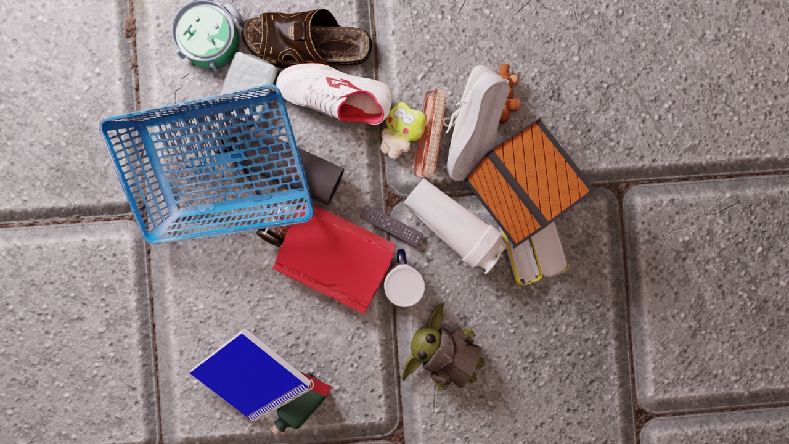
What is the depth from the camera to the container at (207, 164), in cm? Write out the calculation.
Opposite edges: (121, 186), (298, 151)
Actual size parallel to the image plane ≈ 34.3 cm
Size in the image = sqrt((298 - 121)^2 + (186 - 151)^2) = 180 px
Focal length ≈ 570 px
Depth = focal length * actual size / size in the image = 570 * 34.3 / 180 = 108.6 cm
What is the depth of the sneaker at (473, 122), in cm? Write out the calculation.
Opposite edges: (501, 76), (448, 174)
Actual size parallel to the image plane ≈ 22.2 cm
Size in the image = sqrt((501 - 448)^2 + (174 - 76)^2) = 111 px
Depth = focal length * actual size / size in the image = 570 * 22.2 / 111 = 114.0 cm
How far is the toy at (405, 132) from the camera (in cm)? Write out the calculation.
Opposite edges: (418, 110), (391, 158)
Actual size parallel to the image plane ≈ 11.4 cm
Size in the image = sqrt((418 - 391)^2 + (158 - 110)^2) = 55 px
Depth = focal length * actual size / size in the image = 570 * 11.4 / 55 = 118.1 cm
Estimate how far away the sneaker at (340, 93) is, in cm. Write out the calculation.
Opposite edges: (278, 75), (390, 109)
Actual size parallel to the image plane ≈ 23.4 cm
Size in the image = sqrt((390 - 278)^2 + (109 - 75)^2) = 117 px
Depth = focal length * actual size / size in the image = 570 * 23.4 / 117 = 114.0 cm
